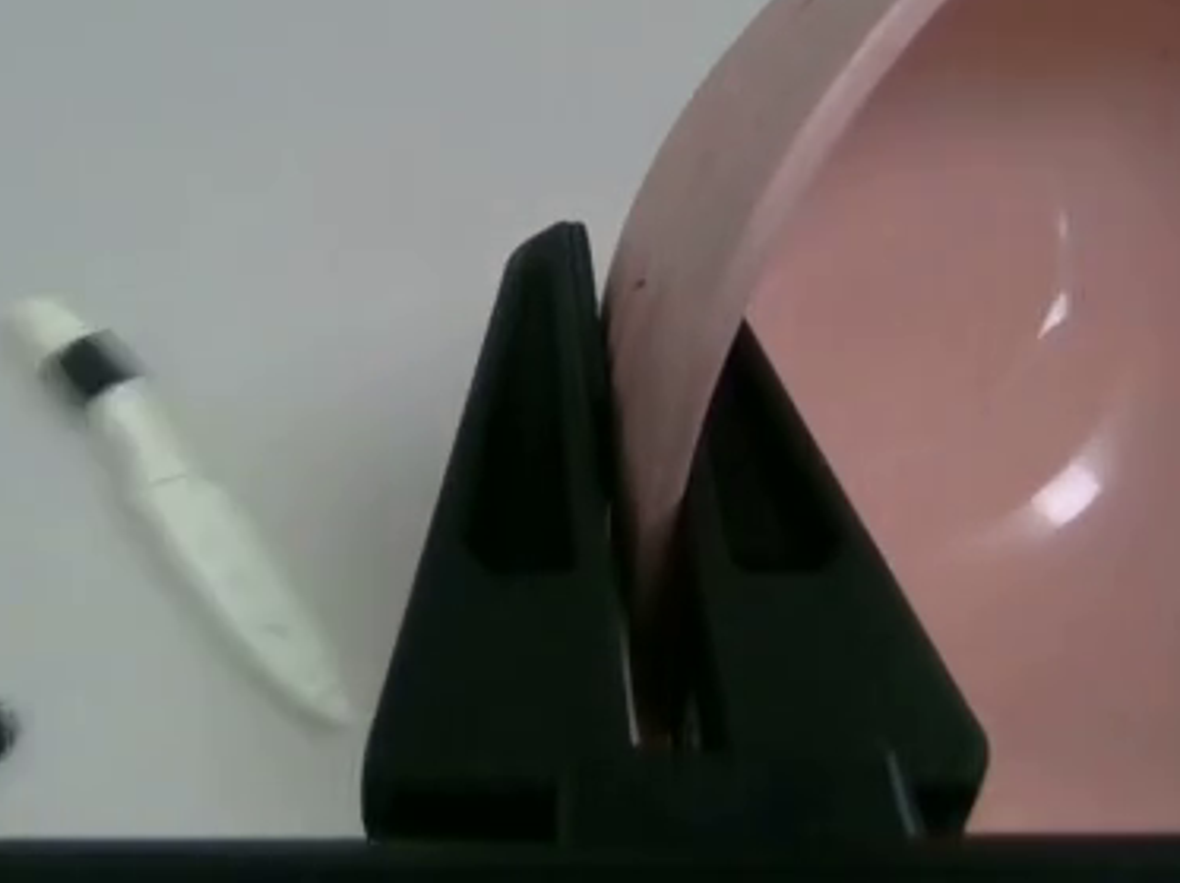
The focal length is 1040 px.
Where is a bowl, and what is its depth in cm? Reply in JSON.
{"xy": [1115, 314], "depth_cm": 15.6}
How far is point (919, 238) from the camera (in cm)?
14.7
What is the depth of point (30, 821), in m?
0.317
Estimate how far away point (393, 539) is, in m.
0.404
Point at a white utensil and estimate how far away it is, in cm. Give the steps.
Location: (175, 504)
Opposite edges: (150, 538), (219, 487)
Apparent size = sqrt((219 - 150)**2 + (538 - 487)**2) = 86 px
Real size ~ 3.0 cm
Distance = focal length * real size / apparent size = 1040 * 3.0 / 86 = 36.3 cm
